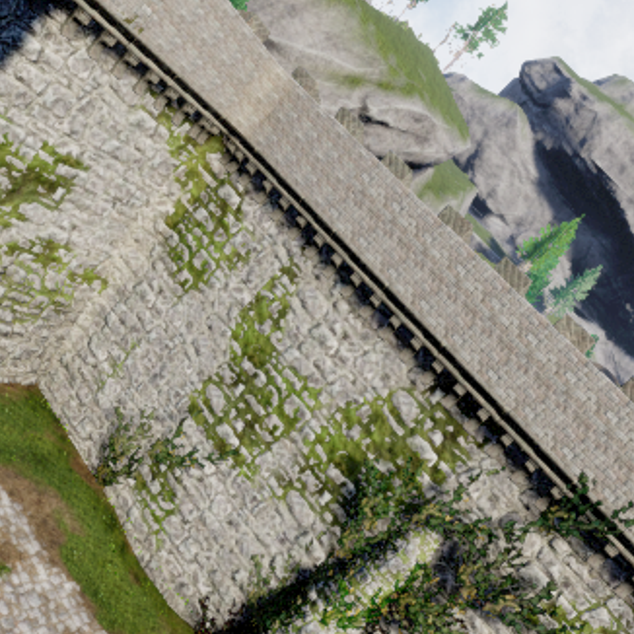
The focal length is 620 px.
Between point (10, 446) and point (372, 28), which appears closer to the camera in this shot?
point (10, 446)

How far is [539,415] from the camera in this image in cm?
1774

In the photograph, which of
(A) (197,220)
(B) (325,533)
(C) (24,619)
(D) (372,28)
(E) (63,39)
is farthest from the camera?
(D) (372,28)

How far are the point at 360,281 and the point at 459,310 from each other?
347cm

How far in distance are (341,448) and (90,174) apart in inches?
489

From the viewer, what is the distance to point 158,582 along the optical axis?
72.0ft

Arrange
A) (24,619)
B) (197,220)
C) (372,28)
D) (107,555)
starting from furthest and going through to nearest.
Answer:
(372,28)
(197,220)
(107,555)
(24,619)

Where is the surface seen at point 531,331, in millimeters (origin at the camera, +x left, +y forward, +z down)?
(-6180, 18310, 525)

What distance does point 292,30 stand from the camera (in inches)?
2375

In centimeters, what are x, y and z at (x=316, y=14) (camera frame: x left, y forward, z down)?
(21, 6155, -2716)

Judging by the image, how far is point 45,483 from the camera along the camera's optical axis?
21.0 metres

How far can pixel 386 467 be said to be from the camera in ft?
64.3

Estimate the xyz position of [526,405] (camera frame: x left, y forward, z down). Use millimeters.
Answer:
(-5997, 17940, 2626)

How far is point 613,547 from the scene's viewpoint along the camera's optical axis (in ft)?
54.0

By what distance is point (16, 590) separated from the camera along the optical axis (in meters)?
17.0

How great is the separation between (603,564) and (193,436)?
14.0m

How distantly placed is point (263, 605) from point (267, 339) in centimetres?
925

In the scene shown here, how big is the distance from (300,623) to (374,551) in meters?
3.29

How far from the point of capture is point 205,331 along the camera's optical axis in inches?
912

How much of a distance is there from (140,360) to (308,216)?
855 centimetres

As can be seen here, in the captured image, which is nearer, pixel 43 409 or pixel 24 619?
pixel 24 619

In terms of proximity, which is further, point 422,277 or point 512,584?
point 422,277

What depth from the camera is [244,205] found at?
23.5m
